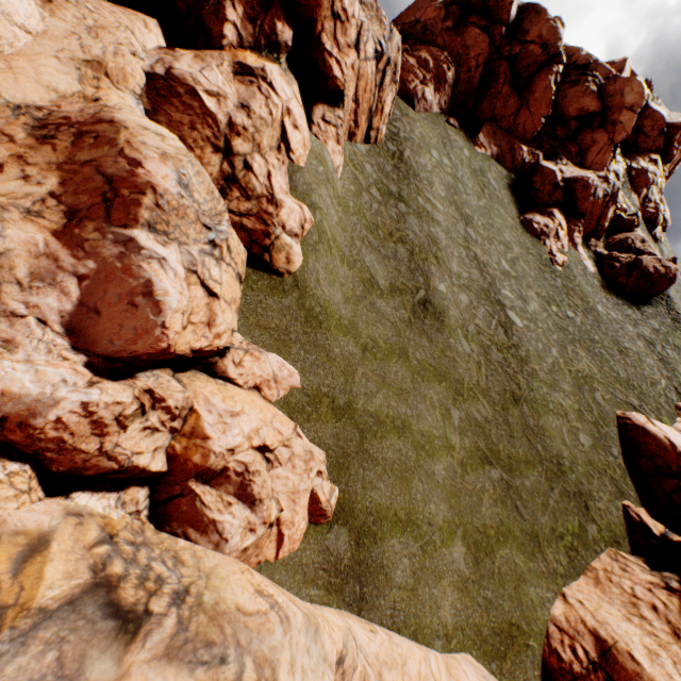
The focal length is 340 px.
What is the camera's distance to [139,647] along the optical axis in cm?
549

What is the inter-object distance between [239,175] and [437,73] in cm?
2662

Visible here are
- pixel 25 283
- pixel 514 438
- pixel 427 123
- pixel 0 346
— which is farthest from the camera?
pixel 427 123

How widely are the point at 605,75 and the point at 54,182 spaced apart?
193 ft

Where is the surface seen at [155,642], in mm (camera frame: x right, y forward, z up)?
(-3037, 5602, -4963)

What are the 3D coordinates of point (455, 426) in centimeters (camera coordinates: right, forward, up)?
(572, 1688, -425)

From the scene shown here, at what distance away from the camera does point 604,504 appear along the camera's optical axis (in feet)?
61.3

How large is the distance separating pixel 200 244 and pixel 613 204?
44546mm

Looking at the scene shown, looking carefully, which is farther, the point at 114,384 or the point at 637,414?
the point at 637,414

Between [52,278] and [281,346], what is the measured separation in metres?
6.75

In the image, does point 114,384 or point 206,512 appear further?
point 206,512

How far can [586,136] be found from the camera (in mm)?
40156

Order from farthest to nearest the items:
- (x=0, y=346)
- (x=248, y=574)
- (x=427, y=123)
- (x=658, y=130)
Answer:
(x=658, y=130), (x=427, y=123), (x=248, y=574), (x=0, y=346)

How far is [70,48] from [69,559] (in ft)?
41.5

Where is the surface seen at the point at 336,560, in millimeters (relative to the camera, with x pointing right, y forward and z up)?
(-120, 10953, -7068)

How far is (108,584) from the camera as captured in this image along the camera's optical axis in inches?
230

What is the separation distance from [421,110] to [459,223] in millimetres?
12085

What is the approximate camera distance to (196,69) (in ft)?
38.7

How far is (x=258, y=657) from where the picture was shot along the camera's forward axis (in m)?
6.22

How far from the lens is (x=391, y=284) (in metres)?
17.7

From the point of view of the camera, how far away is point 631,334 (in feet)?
100

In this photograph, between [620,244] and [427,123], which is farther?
[620,244]

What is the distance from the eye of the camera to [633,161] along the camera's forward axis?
46812 mm
